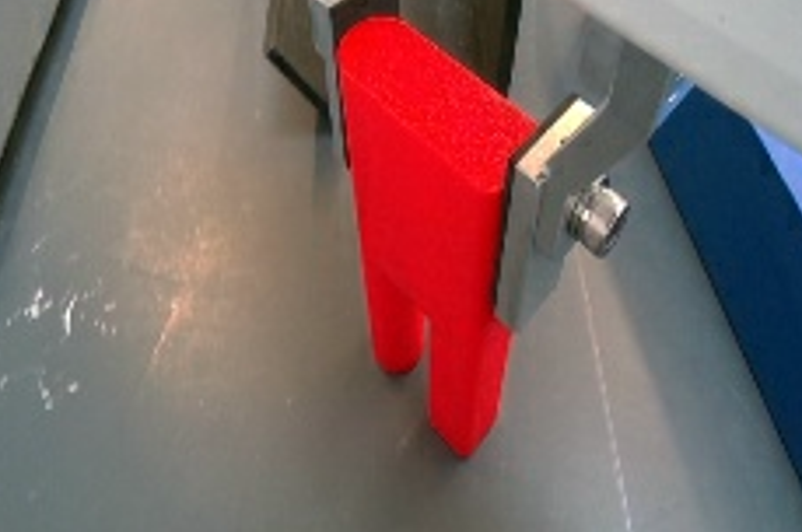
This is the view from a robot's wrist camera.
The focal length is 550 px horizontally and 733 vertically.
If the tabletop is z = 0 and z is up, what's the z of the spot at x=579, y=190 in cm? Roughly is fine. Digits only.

10

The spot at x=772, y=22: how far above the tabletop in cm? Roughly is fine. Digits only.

15

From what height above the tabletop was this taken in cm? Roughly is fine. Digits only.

18

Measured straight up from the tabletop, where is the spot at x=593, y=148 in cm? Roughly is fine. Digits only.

11

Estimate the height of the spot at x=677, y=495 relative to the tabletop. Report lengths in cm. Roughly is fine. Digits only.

0

